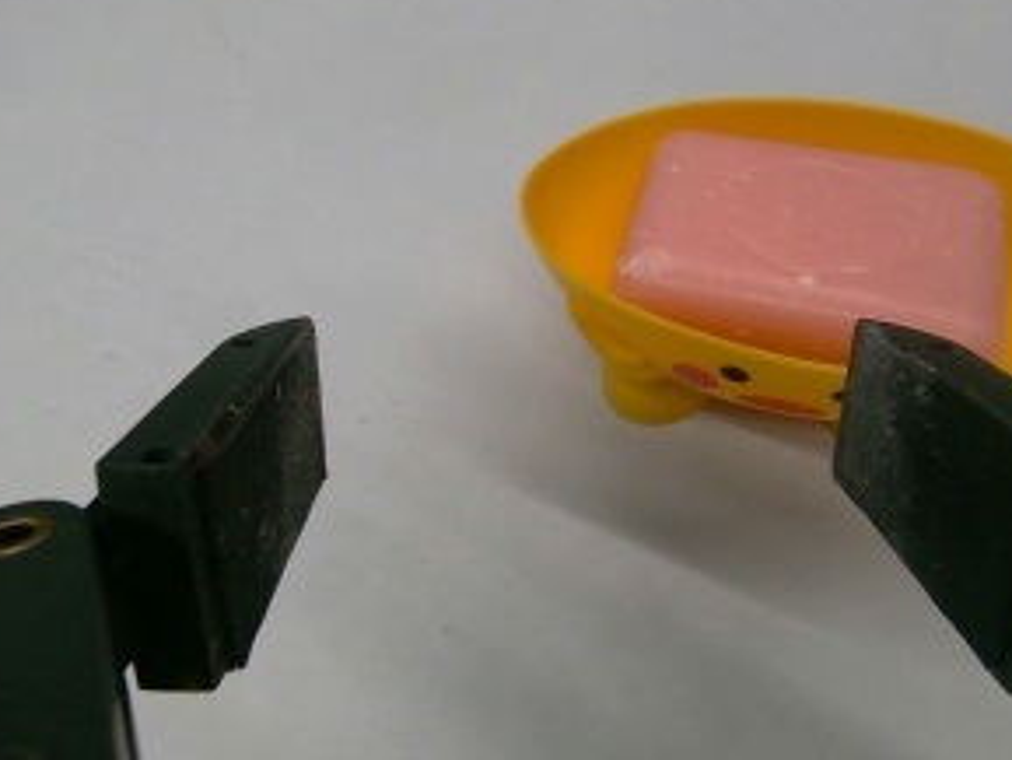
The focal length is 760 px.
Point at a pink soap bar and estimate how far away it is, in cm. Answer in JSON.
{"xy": [793, 239], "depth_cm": 15.9}
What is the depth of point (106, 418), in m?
0.224
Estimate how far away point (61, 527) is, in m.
0.066
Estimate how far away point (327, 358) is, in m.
0.226
